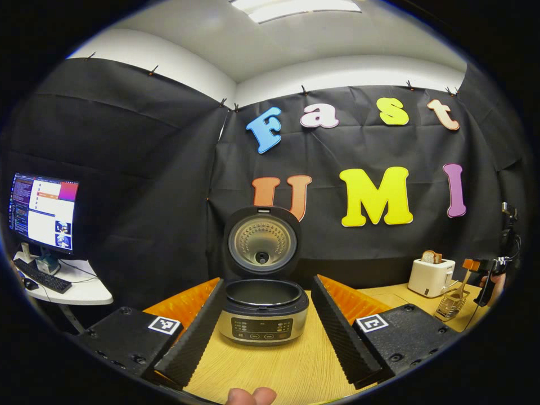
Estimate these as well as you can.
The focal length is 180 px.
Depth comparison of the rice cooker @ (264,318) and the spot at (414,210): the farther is the spot at (414,210).
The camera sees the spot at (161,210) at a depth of seventy-nine centimetres.
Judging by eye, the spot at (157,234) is seventy-five centimetres from the camera.
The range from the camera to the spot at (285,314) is twenty-eight centimetres.
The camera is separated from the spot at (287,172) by ninety-one centimetres.
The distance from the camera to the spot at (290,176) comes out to ninety centimetres.
